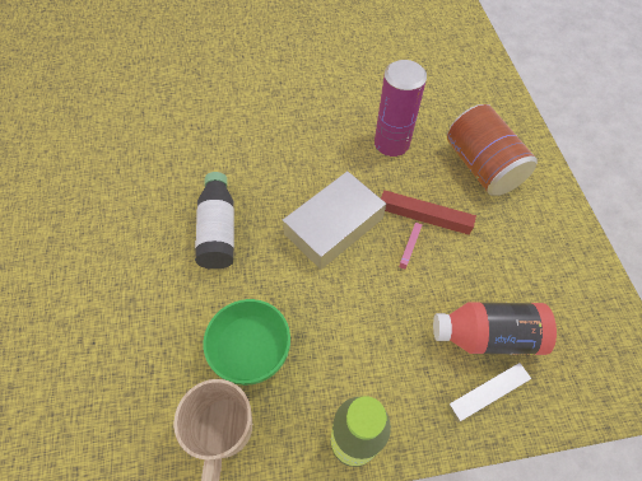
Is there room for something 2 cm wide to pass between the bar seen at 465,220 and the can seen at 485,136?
yes
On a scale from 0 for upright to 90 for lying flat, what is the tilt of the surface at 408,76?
90°
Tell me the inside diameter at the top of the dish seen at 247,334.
9 cm
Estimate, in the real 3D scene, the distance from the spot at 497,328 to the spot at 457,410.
10 cm
